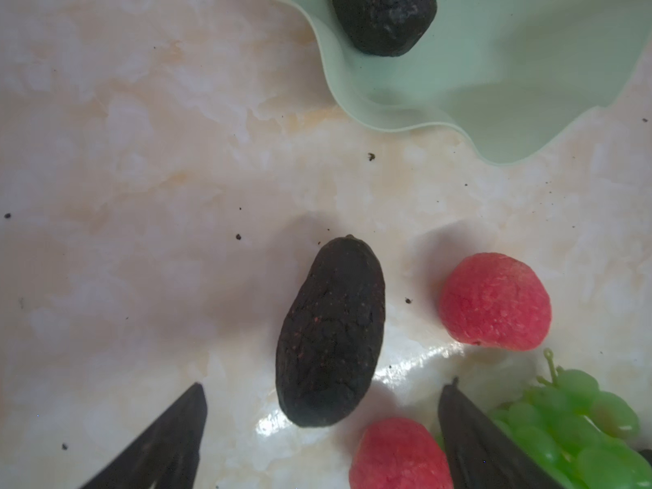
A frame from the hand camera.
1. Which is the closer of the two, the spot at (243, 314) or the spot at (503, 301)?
The spot at (503, 301).
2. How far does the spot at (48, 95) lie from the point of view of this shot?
156 mm.
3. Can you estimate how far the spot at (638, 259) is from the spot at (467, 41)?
210 mm.
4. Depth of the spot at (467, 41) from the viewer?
198 mm.
